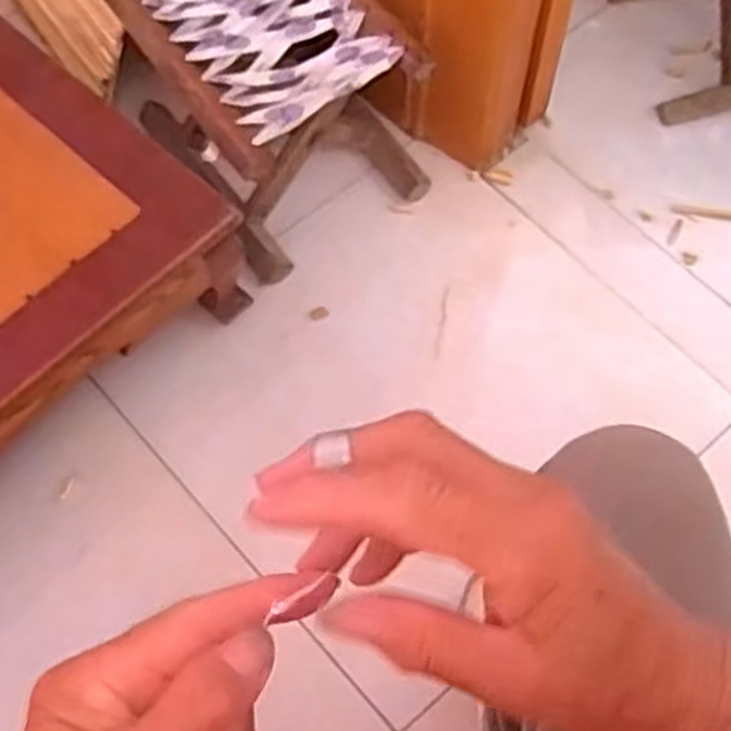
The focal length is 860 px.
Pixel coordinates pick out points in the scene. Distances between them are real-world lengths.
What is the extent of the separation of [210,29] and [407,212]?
10.70 inches

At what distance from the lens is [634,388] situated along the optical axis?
35.43 inches

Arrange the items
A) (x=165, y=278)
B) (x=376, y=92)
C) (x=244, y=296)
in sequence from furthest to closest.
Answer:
(x=376, y=92)
(x=244, y=296)
(x=165, y=278)

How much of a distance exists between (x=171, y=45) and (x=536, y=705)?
2.541ft

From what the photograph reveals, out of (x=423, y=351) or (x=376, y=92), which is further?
(x=376, y=92)

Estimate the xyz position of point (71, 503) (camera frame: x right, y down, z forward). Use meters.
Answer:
(-0.290, 0.139, 0.840)

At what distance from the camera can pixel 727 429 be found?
86.6cm

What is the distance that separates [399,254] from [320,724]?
49.7 cm

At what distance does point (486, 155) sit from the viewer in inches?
38.97

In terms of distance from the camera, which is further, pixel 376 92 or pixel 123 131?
pixel 376 92

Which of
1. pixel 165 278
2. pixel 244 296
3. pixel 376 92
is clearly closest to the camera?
pixel 165 278

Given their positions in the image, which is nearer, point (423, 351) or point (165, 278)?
point (165, 278)

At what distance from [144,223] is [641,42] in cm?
65.8

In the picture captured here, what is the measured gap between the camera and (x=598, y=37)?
1.096 metres

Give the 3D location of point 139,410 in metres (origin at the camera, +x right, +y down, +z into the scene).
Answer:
(-0.227, 0.049, 0.867)

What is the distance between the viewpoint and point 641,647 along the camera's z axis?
22.6 cm

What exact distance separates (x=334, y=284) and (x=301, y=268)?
0.135 ft

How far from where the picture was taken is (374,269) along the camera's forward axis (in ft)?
3.133

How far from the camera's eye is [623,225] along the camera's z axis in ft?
3.234

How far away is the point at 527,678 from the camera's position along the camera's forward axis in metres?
0.224

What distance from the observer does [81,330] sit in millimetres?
752

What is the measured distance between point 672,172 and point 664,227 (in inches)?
2.89

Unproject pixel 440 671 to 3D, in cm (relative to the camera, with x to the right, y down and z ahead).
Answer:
(2.1, 8.4, 22.8)
